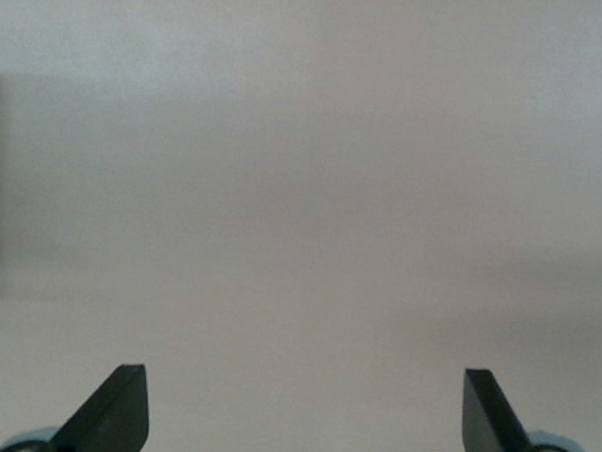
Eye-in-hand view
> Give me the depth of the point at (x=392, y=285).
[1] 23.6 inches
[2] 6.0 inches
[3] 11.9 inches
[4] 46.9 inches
1
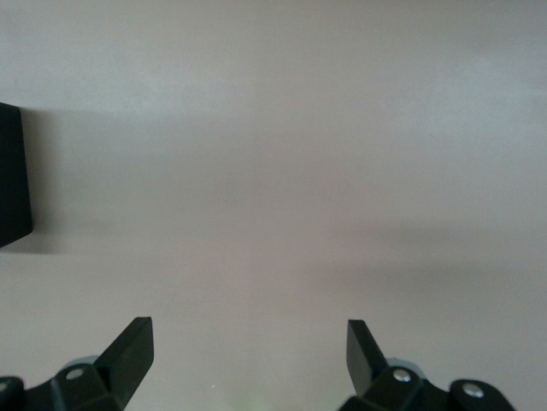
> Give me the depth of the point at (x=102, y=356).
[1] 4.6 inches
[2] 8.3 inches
1
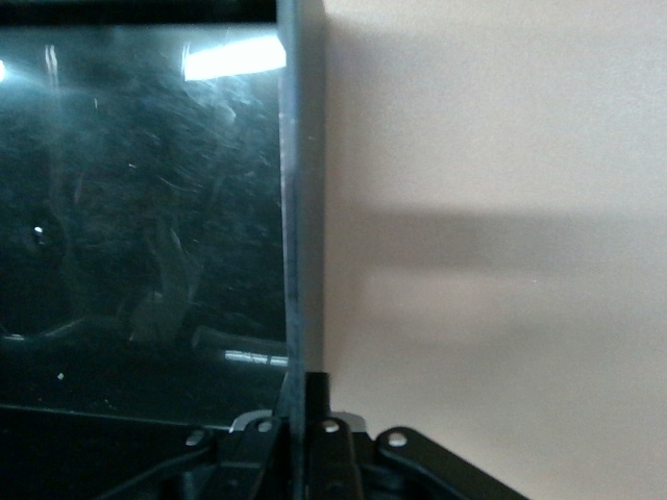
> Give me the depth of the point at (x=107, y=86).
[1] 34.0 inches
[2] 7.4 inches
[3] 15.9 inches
2
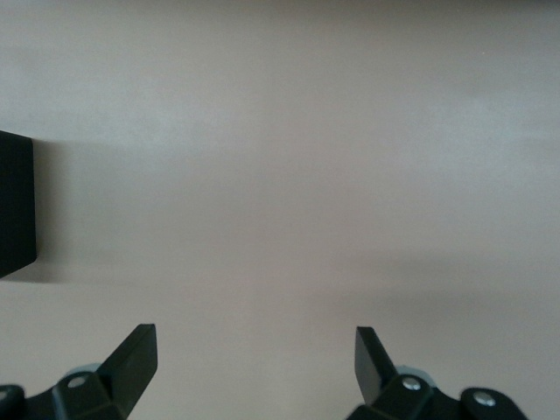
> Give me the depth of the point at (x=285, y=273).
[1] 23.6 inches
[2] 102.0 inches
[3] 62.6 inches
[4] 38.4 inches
1
